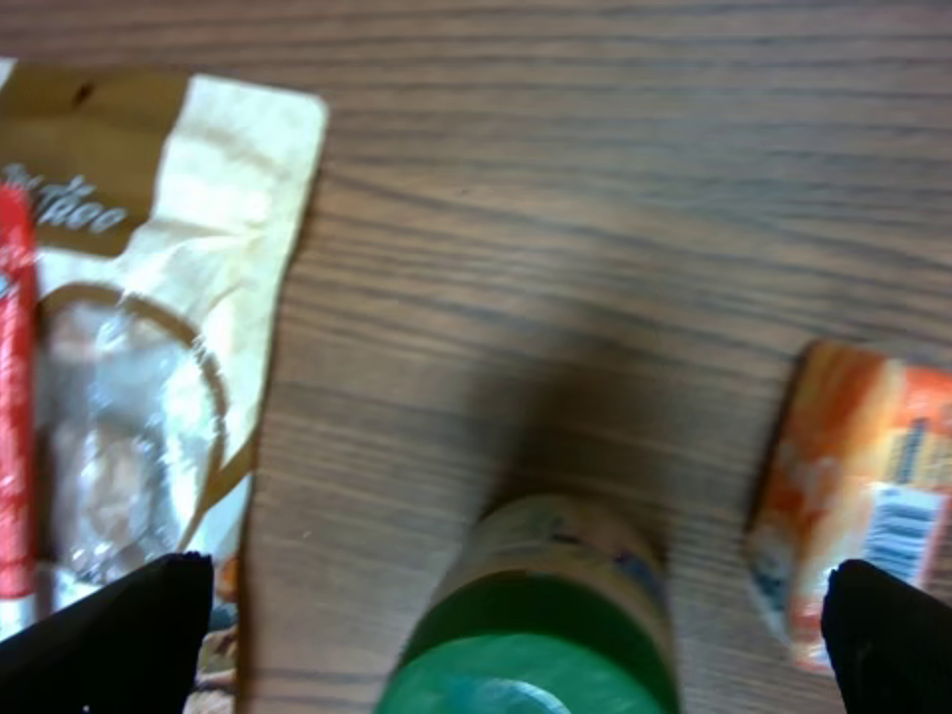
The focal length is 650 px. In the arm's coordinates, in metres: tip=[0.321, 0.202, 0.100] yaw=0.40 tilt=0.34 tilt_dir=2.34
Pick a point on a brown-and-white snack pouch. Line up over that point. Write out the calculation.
Brown-and-white snack pouch: pixel (161, 159)
Where the gripper would land: (566, 427)
Gap right in the picture ≈ -0.123 m
Gap up in the picture ≈ 0.082 m
Picture right, in the arm's axes = (cos(yaw), sin(yaw)) = (cos(0.40), sin(0.40)) = (0.921, 0.389)
Picture up, in the arm's axes = (-sin(yaw), cos(yaw)) = (-0.389, 0.921)
Move = gap right × picture right + gap up × picture up = -0.123 × (0.921, 0.389) + 0.082 × (-0.389, 0.921) = (-0.145, 0.028) m
Target = tip + move = (0.321, 0.202) + (-0.145, 0.028) = (0.176, 0.230) m
Length of the move = √((-0.145)² + 0.028²) = 0.148 m
Lined up before the move (within 0.02 m)? 0.148 ≥ 0.02, so no
